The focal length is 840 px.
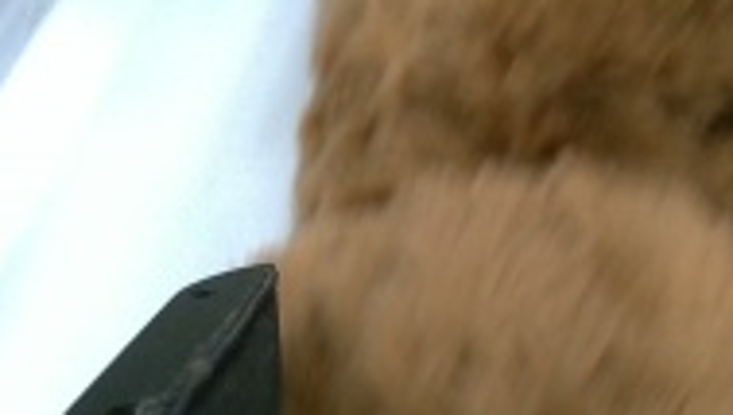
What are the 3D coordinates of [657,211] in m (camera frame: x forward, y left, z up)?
(0.111, -0.040, 0.000)

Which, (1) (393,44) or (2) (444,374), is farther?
(1) (393,44)

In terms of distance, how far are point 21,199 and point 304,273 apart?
18.0 centimetres

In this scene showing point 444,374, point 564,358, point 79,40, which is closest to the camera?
point 564,358

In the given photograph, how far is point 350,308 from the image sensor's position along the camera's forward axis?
11.4cm

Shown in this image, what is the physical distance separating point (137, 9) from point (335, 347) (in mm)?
231

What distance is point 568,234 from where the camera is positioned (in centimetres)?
12.6

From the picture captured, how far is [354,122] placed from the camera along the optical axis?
0.531 feet

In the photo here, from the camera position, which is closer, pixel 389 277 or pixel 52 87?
pixel 389 277

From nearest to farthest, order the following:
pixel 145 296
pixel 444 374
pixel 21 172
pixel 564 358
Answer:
pixel 564 358
pixel 444 374
pixel 145 296
pixel 21 172

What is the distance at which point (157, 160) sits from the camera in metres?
0.274

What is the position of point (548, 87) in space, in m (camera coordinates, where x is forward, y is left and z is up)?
(0.146, -0.032, 0.021)

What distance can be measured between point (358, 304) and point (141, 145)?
0.589 feet

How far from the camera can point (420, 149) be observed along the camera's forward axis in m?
0.153

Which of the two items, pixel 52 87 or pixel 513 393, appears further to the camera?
pixel 52 87

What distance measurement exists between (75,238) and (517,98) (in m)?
0.163

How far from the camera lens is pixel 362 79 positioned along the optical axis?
0.533ft

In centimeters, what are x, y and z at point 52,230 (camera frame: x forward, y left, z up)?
(26.6, 9.3, -0.8)

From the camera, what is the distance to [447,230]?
130 millimetres

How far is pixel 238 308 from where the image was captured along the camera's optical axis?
0.295ft

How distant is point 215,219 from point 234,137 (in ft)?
0.098

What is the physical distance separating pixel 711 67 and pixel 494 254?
52 mm

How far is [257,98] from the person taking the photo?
0.924 feet
